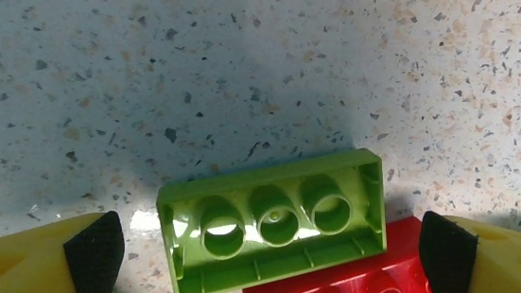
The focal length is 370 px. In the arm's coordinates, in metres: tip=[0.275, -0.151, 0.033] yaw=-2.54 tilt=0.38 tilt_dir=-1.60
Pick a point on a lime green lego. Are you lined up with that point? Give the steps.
Lime green lego: pixel (251, 228)
Where the gripper would land: (262, 211)
Gap right in the image ≈ -0.003 m
Gap up in the image ≈ -0.006 m
Image right, in the arm's axes = (cos(yaw), sin(yaw)) = (cos(-2.54), sin(-2.54)) = (-0.824, -0.566)
Image up, in the arm's axes = (-sin(yaw), cos(yaw)) = (0.566, -0.824)
Move = gap right × image right + gap up × image up = -0.003 × (-0.824, -0.566) + (-0.006) × (0.566, -0.824) = (-0.001, 0.007) m
Goal = tip + move = (0.275, -0.151) + (-0.001, 0.007) = (0.274, -0.144) m
Length of the move = √((-0.001)² + 0.007²) = 0.007 m
Lined up (within 0.02 m)? 0.007 < 0.02, so yes
